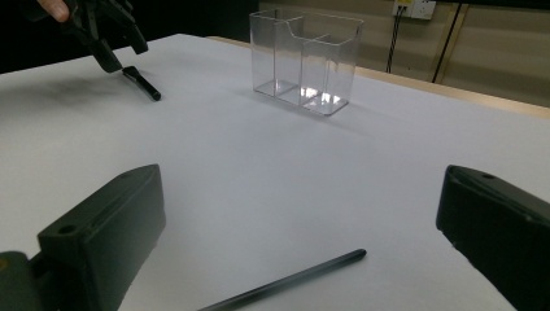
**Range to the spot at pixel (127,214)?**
Around 6.7 centimetres.

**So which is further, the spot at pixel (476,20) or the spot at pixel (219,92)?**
The spot at pixel (476,20).

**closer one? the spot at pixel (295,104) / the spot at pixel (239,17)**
The spot at pixel (295,104).

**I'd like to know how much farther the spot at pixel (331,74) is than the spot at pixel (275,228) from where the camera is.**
Around 10.5 centimetres.

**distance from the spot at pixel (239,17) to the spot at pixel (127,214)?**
Around 137.9 centimetres.

